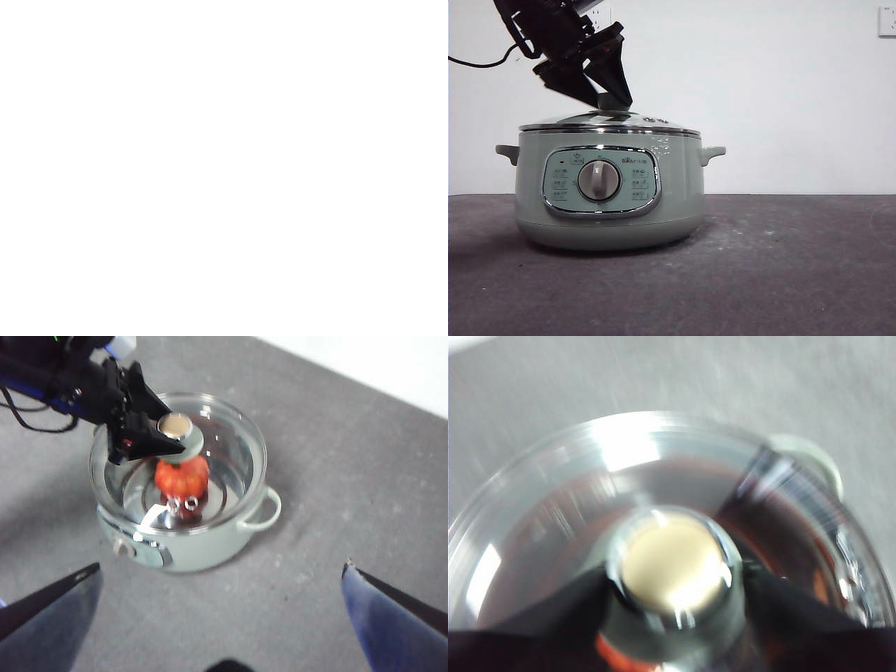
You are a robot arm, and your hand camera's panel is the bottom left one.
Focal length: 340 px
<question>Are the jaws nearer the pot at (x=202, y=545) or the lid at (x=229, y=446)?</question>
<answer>the pot</answer>
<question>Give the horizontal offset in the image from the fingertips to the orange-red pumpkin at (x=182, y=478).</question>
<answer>left: 5.8 cm</answer>
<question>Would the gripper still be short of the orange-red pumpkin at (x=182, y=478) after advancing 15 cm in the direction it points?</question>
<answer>yes</answer>
